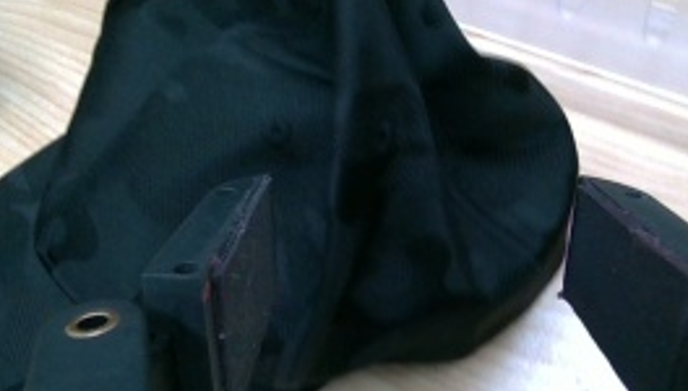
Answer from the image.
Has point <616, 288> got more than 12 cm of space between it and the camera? no
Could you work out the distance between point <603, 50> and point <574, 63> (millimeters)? around 16 mm
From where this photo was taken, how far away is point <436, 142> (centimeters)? around 17.4 cm
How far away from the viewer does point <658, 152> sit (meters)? around 0.229 m
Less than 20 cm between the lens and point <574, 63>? no
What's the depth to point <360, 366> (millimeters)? around 175 mm
